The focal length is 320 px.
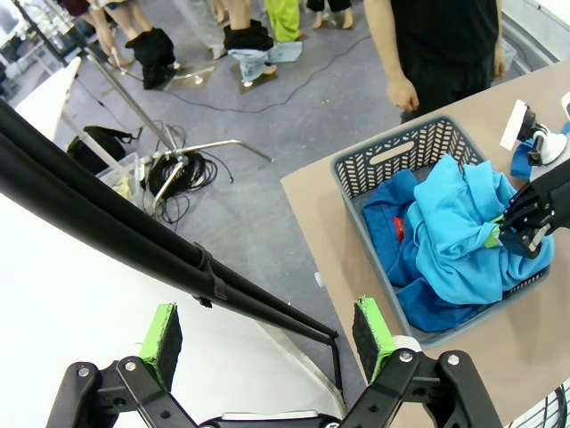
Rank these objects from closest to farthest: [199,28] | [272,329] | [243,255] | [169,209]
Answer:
[272,329] → [243,255] → [169,209] → [199,28]

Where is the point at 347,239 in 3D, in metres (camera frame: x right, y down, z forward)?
(0.119, 0.034, 0.551)

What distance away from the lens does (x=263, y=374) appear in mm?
896

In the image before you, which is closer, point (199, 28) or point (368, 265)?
point (368, 265)

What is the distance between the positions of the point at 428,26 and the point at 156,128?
1.344 meters

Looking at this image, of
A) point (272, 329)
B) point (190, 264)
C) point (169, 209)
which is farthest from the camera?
point (169, 209)

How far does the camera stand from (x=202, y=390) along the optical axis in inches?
23.38

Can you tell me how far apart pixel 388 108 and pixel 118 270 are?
5.243 feet

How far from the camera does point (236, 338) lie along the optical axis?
3.316 ft

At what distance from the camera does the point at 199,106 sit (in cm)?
215.0

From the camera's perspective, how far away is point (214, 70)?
2292 mm

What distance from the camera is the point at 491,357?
1.311 ft

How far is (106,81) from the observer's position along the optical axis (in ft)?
9.206

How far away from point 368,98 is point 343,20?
2.982 ft

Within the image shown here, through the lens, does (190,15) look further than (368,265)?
Yes

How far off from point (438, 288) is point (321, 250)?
0.216 meters

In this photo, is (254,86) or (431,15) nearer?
(431,15)

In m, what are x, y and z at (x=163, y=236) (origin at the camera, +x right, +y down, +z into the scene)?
(-0.096, 0.014, 0.256)

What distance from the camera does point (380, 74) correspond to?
1829 mm

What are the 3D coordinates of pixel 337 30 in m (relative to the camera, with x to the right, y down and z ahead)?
(0.437, -1.424, 2.129)

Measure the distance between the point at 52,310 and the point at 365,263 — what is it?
544mm

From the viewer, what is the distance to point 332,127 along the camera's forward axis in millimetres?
1752

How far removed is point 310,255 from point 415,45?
1.026 m
